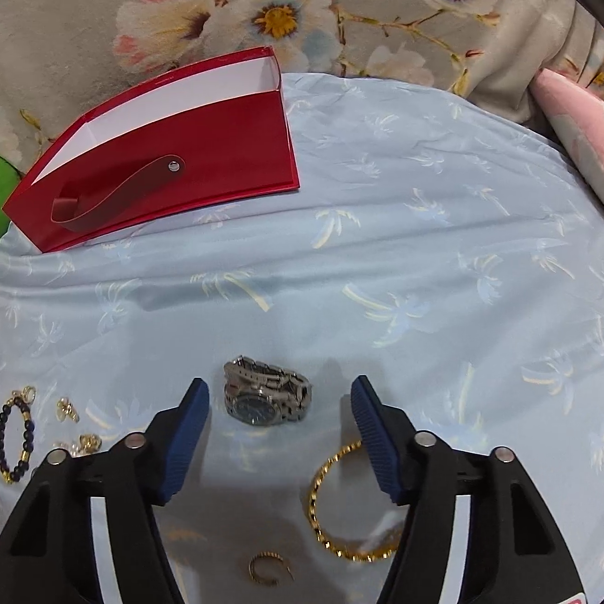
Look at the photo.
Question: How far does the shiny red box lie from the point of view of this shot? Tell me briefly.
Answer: The depth is 19.0 cm.

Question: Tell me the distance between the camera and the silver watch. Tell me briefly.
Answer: That's 12.2 cm.

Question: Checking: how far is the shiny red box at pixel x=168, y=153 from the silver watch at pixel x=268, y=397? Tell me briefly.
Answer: 19.5 cm

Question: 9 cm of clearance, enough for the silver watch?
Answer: Yes

